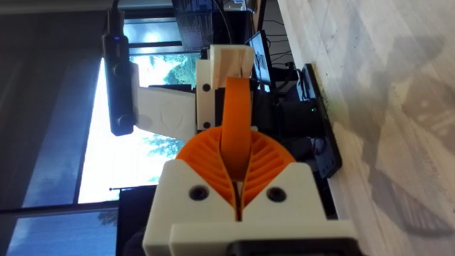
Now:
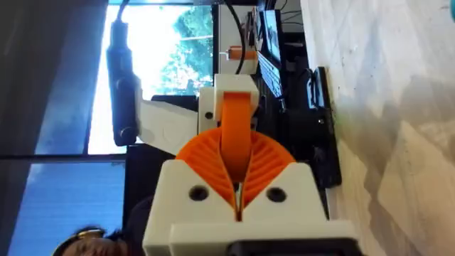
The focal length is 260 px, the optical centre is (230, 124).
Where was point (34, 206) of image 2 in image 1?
out of view
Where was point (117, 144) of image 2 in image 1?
[113, 135]
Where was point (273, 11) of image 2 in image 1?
[259, 34]
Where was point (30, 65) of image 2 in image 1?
[24, 117]
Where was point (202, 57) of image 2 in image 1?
hidden
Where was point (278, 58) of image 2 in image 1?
[267, 80]
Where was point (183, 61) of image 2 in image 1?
hidden
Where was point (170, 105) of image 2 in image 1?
[168, 89]
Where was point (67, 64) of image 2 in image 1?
[62, 113]
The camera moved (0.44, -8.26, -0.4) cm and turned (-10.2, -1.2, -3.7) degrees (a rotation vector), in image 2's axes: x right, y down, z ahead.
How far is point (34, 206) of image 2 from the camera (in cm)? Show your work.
In image 1: out of view, so can't triangulate
Depth by eye ≈ 219.9 cm
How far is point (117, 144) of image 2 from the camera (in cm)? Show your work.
In image 1: (113, 135)
Lens distortion: small
With the camera's turn undone = (113, 135) rotated by (10.2, 1.2, 3.7) degrees = (119, 81)
Parallax in y = 81 - 144 = -63 px
Pixels from centre = 81 - 124 = -43 px
Depth = (focal length * move down - pixels from centre * move ahead) / parallax = (260 * (-8.26) - (-43) * (-0.4)) / (-63) = (-2147.6 - 17.2) / (-63) = -2164.8 / (-63) = 34.4 cm
